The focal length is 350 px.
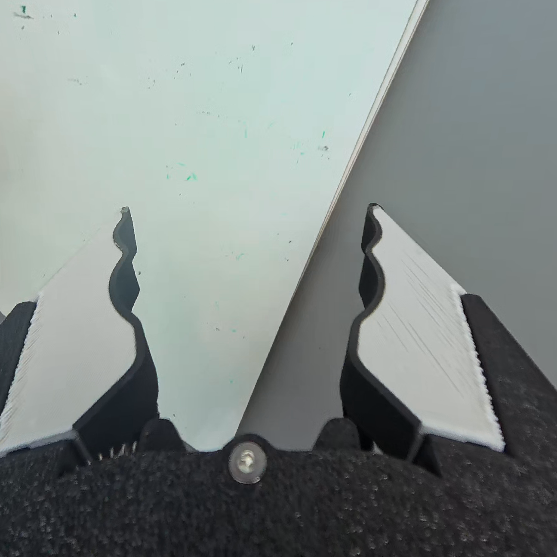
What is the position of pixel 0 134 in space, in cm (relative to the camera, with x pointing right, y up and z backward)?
(-19.1, 9.8, -21.0)

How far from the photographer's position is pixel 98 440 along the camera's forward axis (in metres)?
0.065

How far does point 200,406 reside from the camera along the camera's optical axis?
0.776ft

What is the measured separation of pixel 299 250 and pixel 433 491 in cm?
12.4

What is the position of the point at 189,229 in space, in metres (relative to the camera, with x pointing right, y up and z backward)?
(-0.051, 0.028, -0.187)

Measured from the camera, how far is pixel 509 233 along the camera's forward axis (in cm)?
15.0

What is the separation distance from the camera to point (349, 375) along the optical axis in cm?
7.8

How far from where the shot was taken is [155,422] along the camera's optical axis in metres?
0.062

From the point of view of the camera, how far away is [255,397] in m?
0.232

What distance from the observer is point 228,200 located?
172mm

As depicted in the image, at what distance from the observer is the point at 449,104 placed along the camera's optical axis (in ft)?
0.451

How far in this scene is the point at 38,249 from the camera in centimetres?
23.8

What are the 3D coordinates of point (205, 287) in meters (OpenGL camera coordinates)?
(-0.044, -0.004, -0.199)
